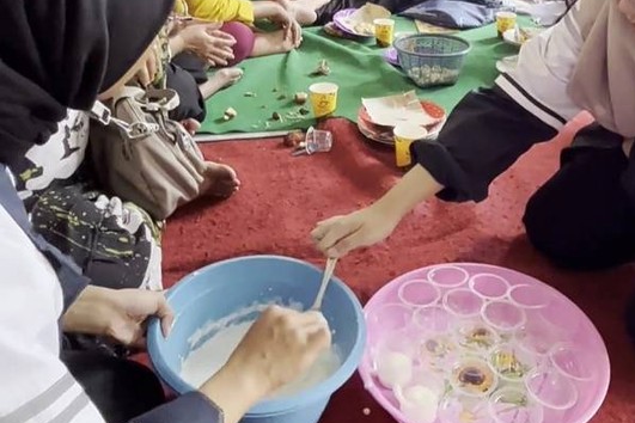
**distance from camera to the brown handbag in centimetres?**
Approximately 153 cm

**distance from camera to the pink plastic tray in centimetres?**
Approximately 127 cm

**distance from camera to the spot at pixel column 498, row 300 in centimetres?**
Approximately 137 cm

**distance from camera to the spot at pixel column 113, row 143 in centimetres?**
Approximately 151 cm

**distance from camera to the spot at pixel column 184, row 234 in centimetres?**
Approximately 162 cm

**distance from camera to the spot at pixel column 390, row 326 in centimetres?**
Approximately 133 cm

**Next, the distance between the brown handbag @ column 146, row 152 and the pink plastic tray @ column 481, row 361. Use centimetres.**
Approximately 69 cm

